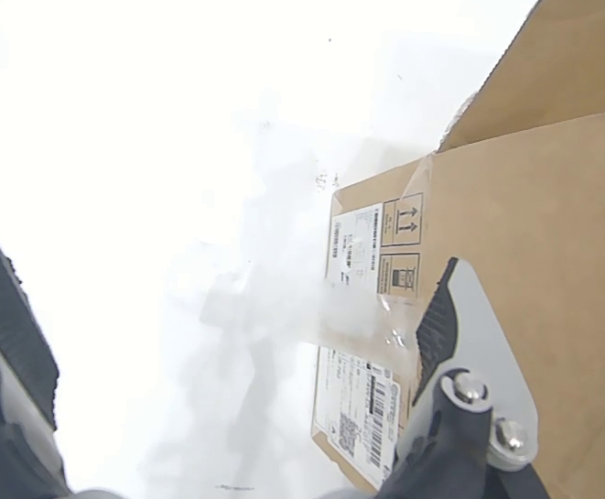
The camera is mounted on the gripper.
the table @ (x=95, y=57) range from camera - 0.362 metres
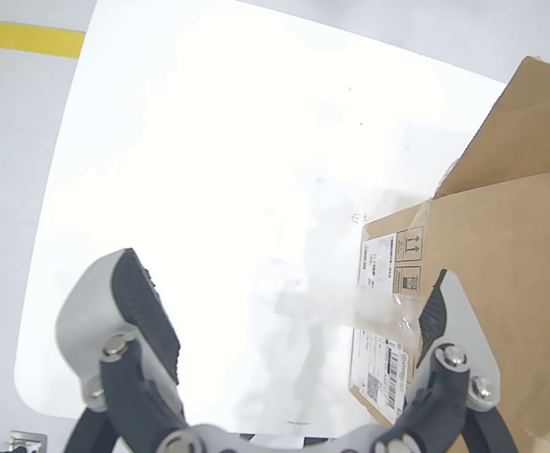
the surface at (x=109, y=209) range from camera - 0.384 metres
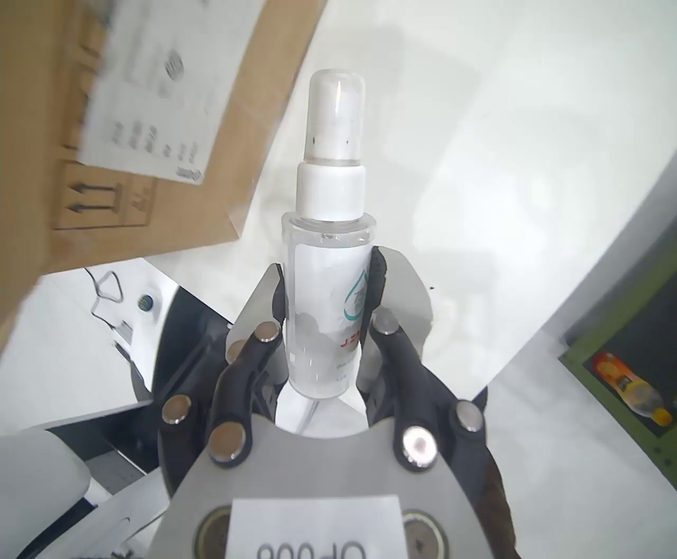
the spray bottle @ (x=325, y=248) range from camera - 0.099 metres
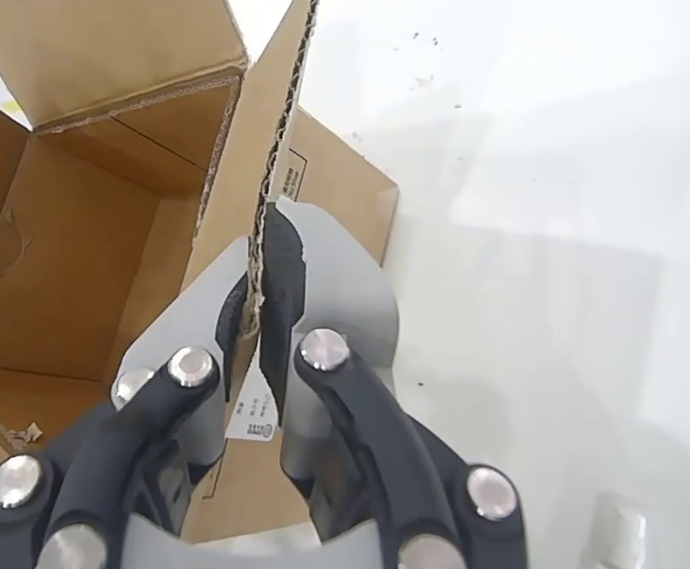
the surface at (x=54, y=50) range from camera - 0.273 metres
